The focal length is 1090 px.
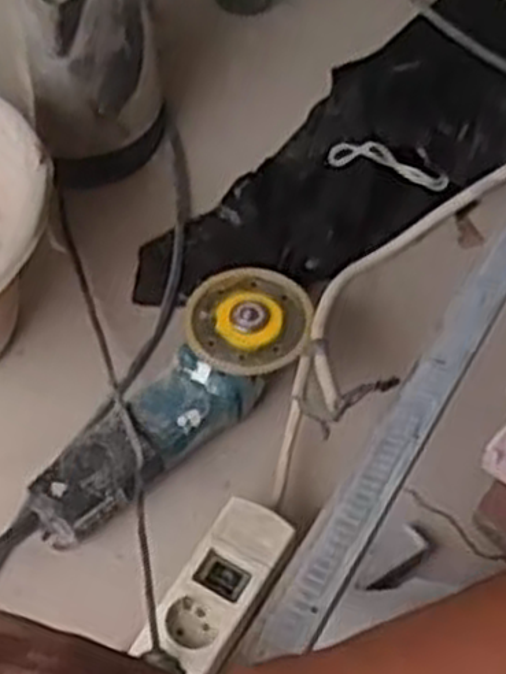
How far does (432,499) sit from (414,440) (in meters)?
0.26

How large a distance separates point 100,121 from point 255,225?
0.550ft

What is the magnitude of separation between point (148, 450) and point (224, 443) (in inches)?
2.90

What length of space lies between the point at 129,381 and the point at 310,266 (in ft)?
0.60

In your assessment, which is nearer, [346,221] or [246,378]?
[246,378]

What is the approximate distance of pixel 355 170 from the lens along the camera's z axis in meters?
1.01

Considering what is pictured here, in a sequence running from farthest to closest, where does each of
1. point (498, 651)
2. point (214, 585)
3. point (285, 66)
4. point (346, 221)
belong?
point (285, 66) > point (346, 221) > point (214, 585) > point (498, 651)

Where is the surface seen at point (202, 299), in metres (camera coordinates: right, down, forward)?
(-0.040, -0.029, 0.866)

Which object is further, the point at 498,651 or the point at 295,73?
the point at 295,73

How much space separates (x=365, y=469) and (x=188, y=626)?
0.849 feet

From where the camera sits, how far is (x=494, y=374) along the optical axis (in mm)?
876

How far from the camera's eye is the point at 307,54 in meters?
1.18

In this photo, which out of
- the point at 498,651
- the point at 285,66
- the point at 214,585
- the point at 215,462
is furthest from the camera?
the point at 285,66

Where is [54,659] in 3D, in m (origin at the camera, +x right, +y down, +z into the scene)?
(-0.072, 0.117, 0.384)

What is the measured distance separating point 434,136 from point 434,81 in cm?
6.1

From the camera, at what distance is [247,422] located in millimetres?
867

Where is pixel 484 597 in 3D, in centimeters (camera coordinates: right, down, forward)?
(8.1, 9.1, 38.1)

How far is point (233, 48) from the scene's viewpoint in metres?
1.18

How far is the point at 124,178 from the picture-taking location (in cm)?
102.5

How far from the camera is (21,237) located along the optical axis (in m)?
0.77

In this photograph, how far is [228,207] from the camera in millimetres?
1016

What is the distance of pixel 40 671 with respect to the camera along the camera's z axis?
14.80 inches
